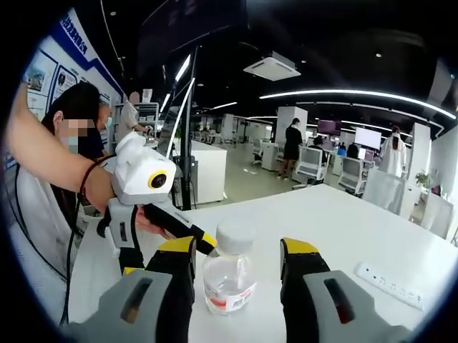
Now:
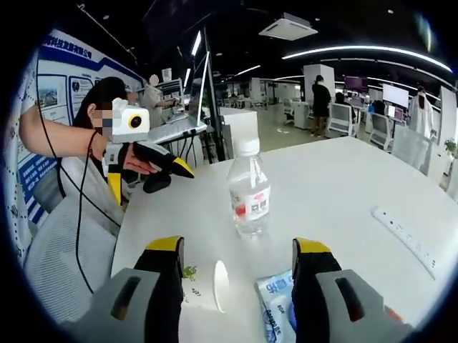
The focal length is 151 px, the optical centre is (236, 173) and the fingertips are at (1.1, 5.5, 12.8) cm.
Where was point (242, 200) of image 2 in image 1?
[223, 297]
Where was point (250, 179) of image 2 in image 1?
[236, 281]
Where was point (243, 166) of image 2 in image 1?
[228, 265]
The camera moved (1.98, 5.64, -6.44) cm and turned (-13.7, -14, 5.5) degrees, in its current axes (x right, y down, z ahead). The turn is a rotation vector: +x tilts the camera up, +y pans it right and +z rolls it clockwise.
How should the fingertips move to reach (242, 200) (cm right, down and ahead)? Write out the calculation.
Match in image 1: (223, 297)
Lens distortion: too large to triangulate
Depth ≈ 19.8 cm
Right of the camera = (x − centre x) × depth ÷ focal length = (242 − 236) × 19.8 ÷ 151 = 0.8 cm
Down from the camera = (y − centre y) × depth ÷ focal length = (200 − 173) × 19.8 ÷ 151 = 3.5 cm
Offset = (right, down, depth) − fingertips = (0.8, 3.5, 19.8) − (1.1, 5.5, 12.8) = (-0.3, -2.0, 7.0) cm
Is that point where the fingertips would close? no
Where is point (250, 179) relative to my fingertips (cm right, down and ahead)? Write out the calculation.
Match in image 1: (236, 281)
Lens distortion: too large to triangulate
Depth ≈ 18.9 cm
Right of the camera ≈ 1.7 cm
Down from the camera ≈ 0.6 cm
Offset = (right, down, depth) − fingertips = (1.7, 0.6, 18.9) − (1.1, 5.5, 12.8) = (0.6, -4.9, 6.1) cm
Is that point where the fingertips would close? no
